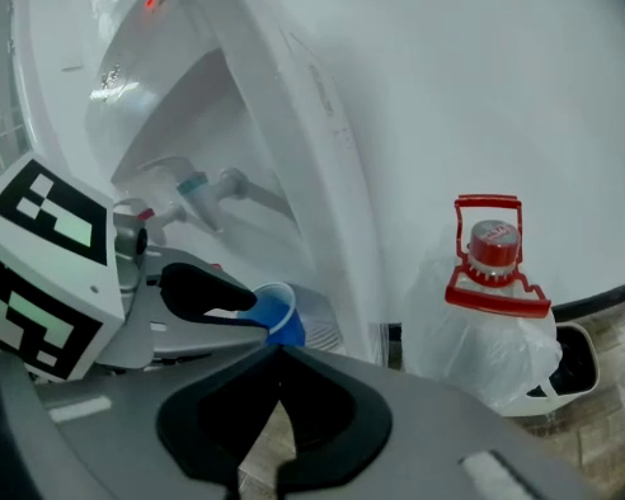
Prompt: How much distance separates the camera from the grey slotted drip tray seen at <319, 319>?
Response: The camera is 24.3 cm from the grey slotted drip tray seen at <319, 319>.

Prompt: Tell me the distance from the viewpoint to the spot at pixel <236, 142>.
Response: The camera is 13.7 cm from the spot at pixel <236, 142>.

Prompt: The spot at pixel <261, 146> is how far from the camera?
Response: 13.5 cm.

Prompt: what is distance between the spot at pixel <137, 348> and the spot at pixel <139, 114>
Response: Somewhere around 18.1 cm.

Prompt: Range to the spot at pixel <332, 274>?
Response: The spot at pixel <332, 274> sits about 15.9 cm away.

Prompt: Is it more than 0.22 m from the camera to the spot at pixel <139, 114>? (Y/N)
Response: N

